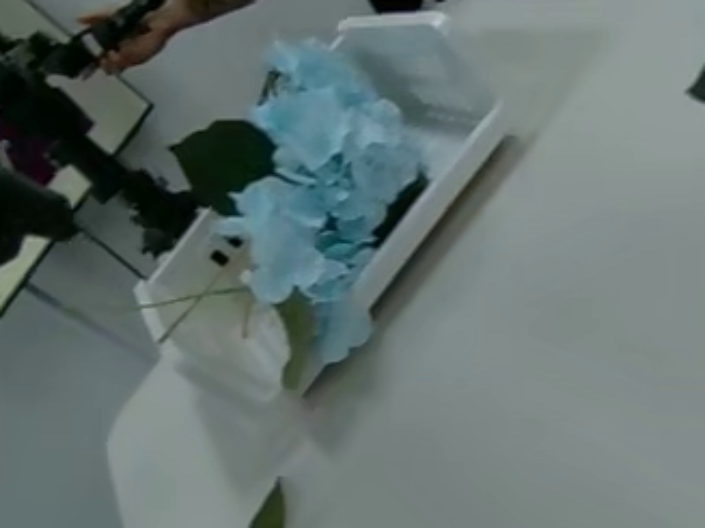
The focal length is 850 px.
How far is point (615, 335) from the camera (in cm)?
51.3
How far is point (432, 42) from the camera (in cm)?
72.3
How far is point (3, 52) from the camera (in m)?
1.054
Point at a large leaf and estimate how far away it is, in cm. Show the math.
Pixel: (214, 162)
Opposite edges: (193, 190), (255, 127)
Size in the image = sqrt((255 - 193)**2 + (190 - 127)**2) = 88 px
True size ~ 7.4 cm
Distance from the camera = focal length * true size / size in the image = 850 * 7.4 / 88 = 71.5 cm
